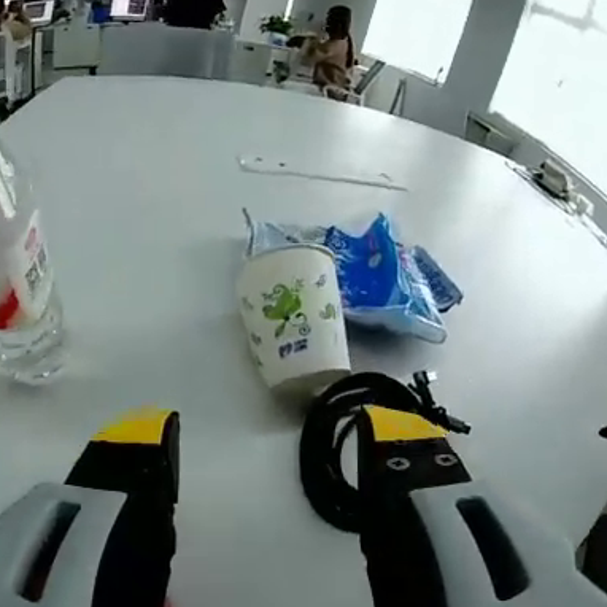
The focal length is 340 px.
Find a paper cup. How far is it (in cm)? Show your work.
Pixel: (288, 293)
Opposite edges: (247, 328), (340, 311)
Span in pixels = √((340 − 247)² + (328 − 311)²) = 95 px
Actual span ≈ 5.8 cm
Depth = focal length × actual span / span in pixels = 340 × 5.8 / 95 = 20.8 cm
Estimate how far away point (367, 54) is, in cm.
366.6
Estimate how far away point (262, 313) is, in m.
0.198
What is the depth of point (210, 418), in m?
0.187
